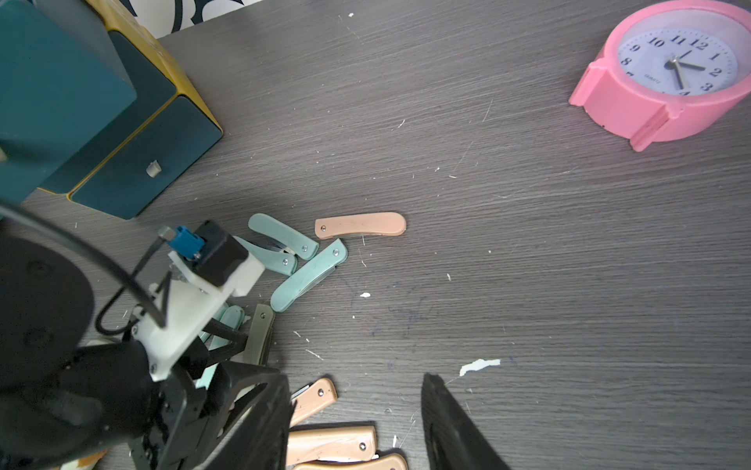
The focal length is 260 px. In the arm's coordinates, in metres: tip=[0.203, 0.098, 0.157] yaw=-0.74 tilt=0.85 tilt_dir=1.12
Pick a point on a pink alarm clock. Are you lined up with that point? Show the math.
Pink alarm clock: at (666, 77)
Spot straight below the gripper: (416, 358)
Gap right in the picture ≈ 0.205 m
Gap up in the picture ≈ 0.192 m
Picture right, in the arm's axes = (cos(yaw), sin(yaw)) = (cos(-0.74), sin(-0.74)) = (0.738, -0.674)
Picture up, in the arm's axes = (-sin(yaw), cos(yaw)) = (0.674, 0.738)
Move = gap right · picture right + gap up · picture up = 0.205 · (0.738, -0.674) + 0.192 · (0.674, 0.738) = (0.281, 0.004) m
New position = tip + move = (0.203, 0.098) + (0.281, 0.004) = (0.484, 0.102) m
Distance to move = √(0.281² + 0.004²) = 0.281 m
Lined up (within 0.02 m)? 0.281 ≥ 0.02, so no
